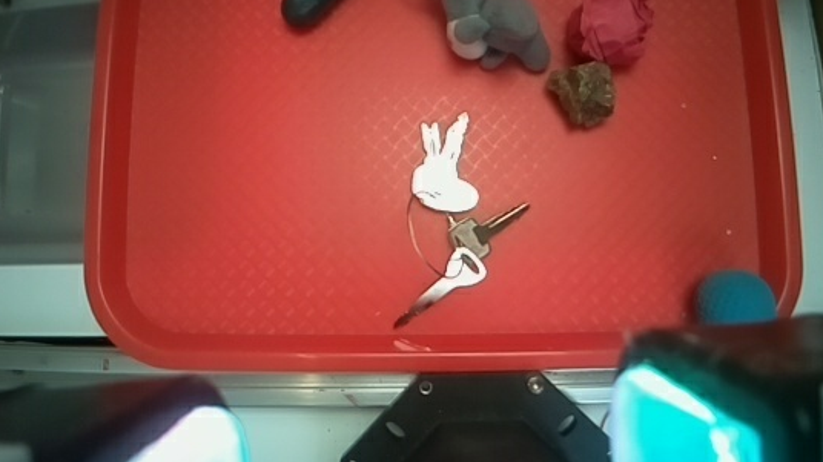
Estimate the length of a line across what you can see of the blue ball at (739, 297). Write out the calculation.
Actual size: about 4.2 cm
Edges: (694, 297), (774, 297)
Size in pixels = 774 - 694 = 80 px
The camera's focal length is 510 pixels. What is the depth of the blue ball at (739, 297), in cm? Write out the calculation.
Distance from the camera = focal length * actual size / size in pixels = 510 * 4.2 / 80 = 26.8 cm
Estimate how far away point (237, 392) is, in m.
0.29
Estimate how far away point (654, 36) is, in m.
0.31
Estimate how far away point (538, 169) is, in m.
0.30
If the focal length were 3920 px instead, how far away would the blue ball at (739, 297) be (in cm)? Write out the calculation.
Distance from the camera = focal length * actual size / size in pixels = 3920 * 4.2 / 80 = 205.8 cm
